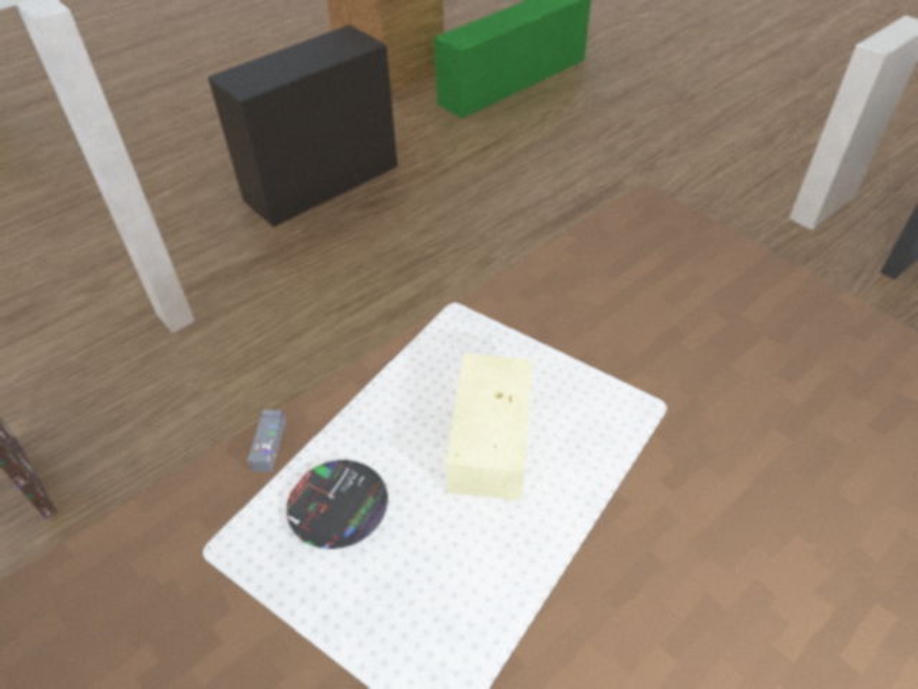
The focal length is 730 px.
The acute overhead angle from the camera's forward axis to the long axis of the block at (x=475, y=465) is 8 deg.
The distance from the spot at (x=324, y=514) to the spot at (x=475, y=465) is 0.236m.
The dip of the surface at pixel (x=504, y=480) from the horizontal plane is 90 deg.
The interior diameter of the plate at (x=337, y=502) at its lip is 0.143m.
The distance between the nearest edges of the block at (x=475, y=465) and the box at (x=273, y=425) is 0.273m.
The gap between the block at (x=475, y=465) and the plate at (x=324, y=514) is 0.087m.
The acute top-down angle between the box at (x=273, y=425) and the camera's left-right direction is 86 deg.
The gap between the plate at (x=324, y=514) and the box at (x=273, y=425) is 0.050m.
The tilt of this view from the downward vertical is 43 deg.
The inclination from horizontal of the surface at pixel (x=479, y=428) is 0 deg.
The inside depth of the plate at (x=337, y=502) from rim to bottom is 0.009m.
